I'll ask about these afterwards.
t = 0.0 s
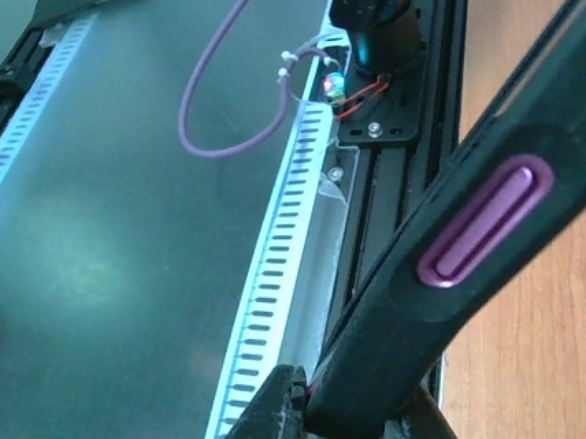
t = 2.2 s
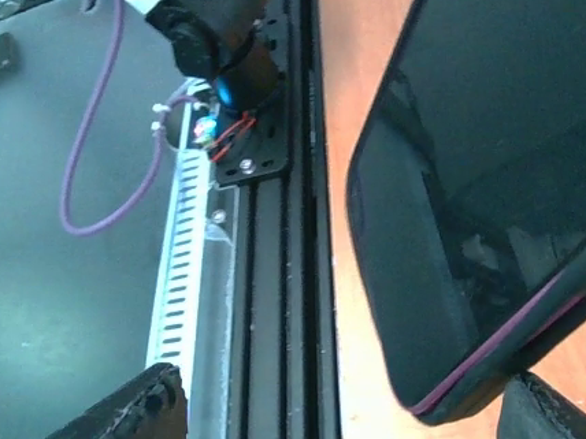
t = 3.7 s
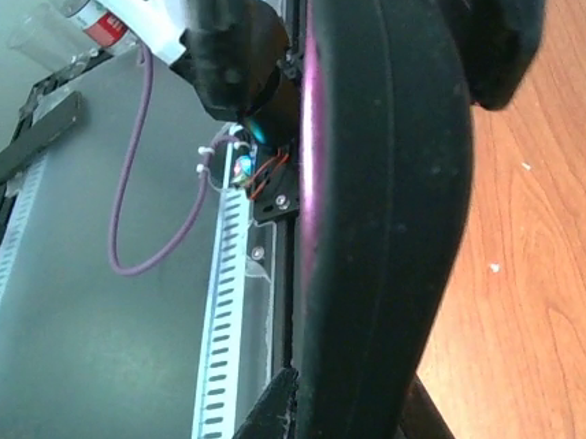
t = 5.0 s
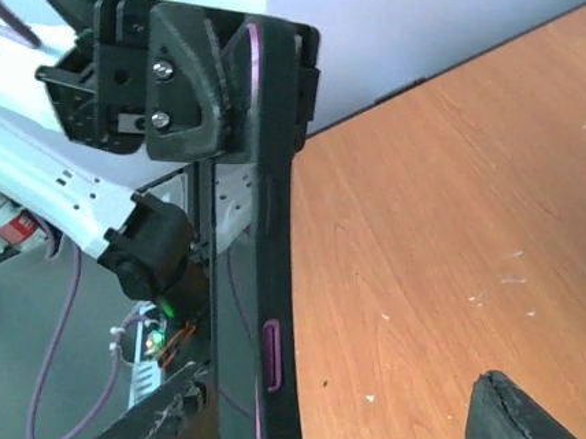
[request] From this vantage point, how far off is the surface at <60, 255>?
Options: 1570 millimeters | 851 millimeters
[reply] 851 millimeters
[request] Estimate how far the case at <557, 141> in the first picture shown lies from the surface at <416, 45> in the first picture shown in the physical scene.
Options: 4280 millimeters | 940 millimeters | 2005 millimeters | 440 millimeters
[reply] 440 millimeters
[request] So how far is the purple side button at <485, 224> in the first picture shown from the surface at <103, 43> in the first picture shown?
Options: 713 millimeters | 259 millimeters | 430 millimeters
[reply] 713 millimeters
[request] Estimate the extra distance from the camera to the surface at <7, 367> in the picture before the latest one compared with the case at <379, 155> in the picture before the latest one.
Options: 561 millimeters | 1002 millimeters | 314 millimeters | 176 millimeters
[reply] 561 millimeters
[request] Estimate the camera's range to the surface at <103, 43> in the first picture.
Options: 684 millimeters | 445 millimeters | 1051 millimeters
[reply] 684 millimeters
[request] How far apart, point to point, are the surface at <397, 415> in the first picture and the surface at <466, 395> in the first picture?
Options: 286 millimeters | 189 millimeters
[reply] 286 millimeters
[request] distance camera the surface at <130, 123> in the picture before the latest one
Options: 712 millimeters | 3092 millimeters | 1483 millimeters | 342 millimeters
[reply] 712 millimeters
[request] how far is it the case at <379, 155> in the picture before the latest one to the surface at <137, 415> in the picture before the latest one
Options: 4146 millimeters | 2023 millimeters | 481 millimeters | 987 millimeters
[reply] 481 millimeters
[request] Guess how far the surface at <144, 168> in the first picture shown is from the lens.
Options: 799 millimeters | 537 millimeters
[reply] 537 millimeters
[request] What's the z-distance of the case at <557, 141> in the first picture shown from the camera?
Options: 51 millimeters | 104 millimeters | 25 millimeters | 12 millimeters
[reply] 51 millimeters
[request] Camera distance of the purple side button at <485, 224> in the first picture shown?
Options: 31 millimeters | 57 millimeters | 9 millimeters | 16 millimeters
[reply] 57 millimeters
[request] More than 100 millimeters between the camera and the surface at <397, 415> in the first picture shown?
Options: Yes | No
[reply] No
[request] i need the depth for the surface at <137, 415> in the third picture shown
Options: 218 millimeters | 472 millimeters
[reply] 472 millimeters
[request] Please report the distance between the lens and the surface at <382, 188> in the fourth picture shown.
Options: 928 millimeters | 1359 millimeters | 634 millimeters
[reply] 634 millimeters
